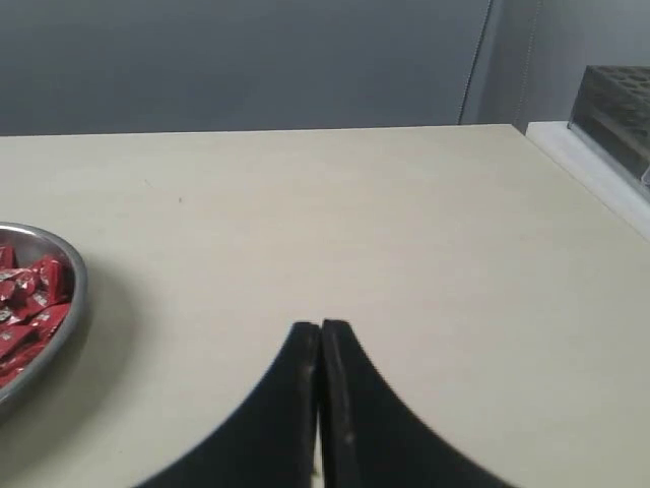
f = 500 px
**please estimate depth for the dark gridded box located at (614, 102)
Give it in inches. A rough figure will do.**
Around 21 inches.

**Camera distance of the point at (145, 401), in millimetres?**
Around 320 millimetres.

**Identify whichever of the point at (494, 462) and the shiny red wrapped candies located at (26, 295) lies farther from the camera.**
The shiny red wrapped candies located at (26, 295).

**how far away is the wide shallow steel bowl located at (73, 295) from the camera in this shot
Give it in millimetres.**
Around 348 millimetres.

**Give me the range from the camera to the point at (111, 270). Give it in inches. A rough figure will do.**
Around 17 inches.

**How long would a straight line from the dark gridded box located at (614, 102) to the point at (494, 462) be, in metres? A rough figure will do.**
Around 0.43 metres.

